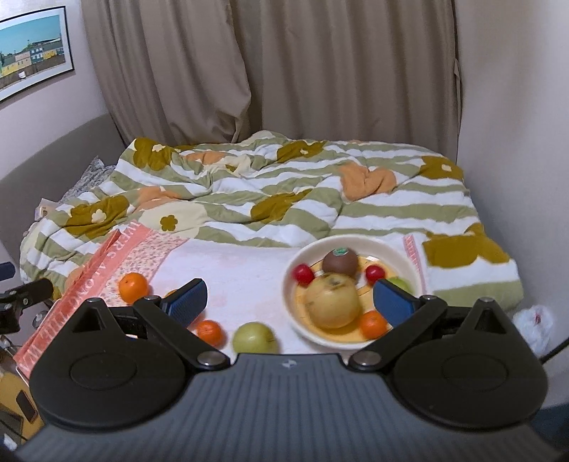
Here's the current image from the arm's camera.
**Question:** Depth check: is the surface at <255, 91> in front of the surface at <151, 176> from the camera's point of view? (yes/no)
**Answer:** no

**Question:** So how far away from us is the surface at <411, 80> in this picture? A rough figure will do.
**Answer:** 114 cm

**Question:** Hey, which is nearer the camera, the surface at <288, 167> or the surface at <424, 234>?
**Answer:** the surface at <424, 234>

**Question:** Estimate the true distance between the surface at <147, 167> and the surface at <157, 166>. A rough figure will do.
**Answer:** 7 cm

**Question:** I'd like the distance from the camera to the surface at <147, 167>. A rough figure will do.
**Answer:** 113 cm

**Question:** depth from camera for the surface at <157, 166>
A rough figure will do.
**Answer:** 112 cm

